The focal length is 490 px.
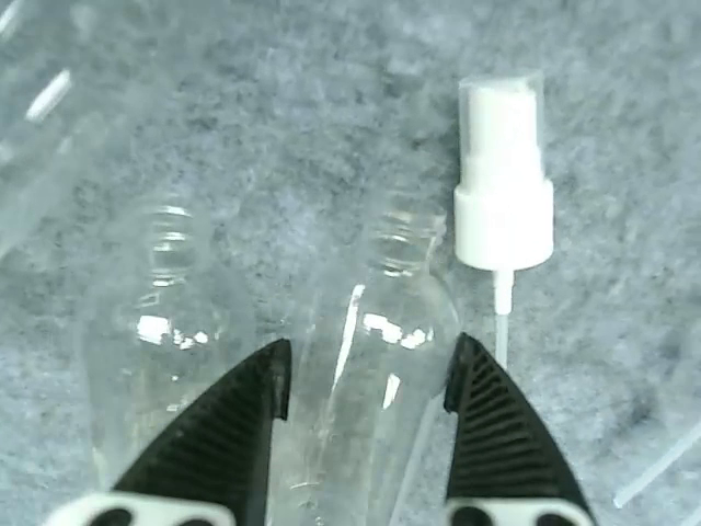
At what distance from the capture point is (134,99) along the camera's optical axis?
11.5cm

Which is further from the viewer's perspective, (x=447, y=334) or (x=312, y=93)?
(x=447, y=334)

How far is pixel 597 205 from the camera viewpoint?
0.419 feet

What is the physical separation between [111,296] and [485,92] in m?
0.114

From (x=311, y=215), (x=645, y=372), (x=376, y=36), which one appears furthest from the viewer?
(x=645, y=372)

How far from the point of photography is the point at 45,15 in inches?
4.19

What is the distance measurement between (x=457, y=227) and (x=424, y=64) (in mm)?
38

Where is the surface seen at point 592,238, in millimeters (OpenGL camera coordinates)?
(61, 7, -132)

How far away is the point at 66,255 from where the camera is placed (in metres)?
0.135

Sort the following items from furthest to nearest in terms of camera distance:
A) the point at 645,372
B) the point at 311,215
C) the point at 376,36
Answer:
the point at 645,372
the point at 311,215
the point at 376,36

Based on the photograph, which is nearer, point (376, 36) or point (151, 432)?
point (376, 36)

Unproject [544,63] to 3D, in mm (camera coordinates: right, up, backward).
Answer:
(41, 45, -111)

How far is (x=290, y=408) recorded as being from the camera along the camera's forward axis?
151 millimetres

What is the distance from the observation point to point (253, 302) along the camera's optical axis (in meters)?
0.142

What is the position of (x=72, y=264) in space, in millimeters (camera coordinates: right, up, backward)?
(-80, 0, -136)

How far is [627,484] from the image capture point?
180 mm

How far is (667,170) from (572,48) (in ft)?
0.133

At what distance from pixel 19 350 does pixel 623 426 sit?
19.5cm

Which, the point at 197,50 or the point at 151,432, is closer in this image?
the point at 197,50

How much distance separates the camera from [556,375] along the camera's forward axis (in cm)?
15.6

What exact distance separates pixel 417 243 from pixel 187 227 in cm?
6.1

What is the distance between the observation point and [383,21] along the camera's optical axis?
10.7 centimetres
